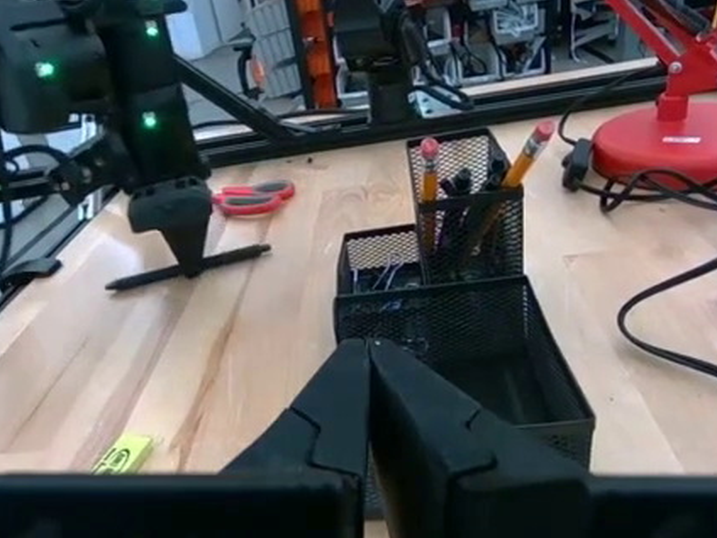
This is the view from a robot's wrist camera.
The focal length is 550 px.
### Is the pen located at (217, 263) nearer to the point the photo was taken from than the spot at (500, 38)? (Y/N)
Y

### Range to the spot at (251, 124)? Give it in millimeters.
668 millimeters

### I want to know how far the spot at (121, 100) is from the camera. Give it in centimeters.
37.5 centimeters

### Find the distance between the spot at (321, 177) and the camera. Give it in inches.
23.7 inches

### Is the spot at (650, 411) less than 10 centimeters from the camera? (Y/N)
N

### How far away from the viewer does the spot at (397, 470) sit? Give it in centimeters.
8.0 centimeters

